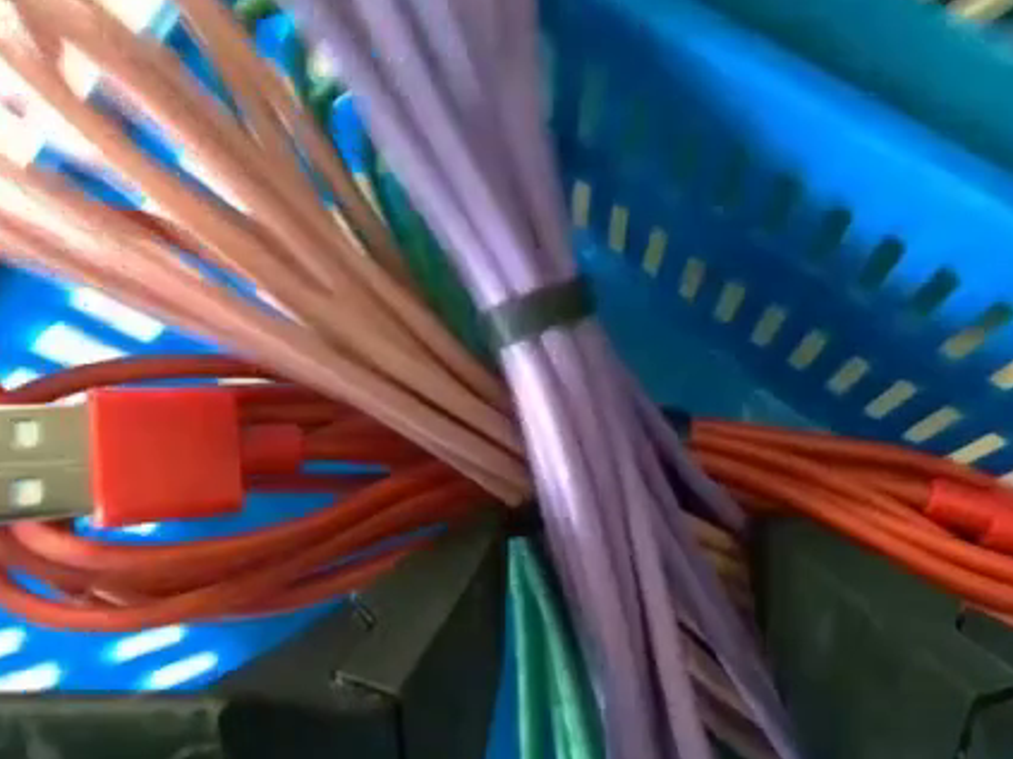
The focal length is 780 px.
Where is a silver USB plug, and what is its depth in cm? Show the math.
Pixel: (17, 446)
Opposite edges: (12, 405), (19, 517)
Span in pixels = √((19 − 12)² + (517 − 405)²) = 112 px
Real span ≈ 1.3 cm
Depth = focal length × real span / span in pixels = 780 × 1.3 / 112 = 9.1 cm
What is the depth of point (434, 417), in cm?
9.5
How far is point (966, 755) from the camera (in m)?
0.060
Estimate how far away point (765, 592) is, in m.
0.099
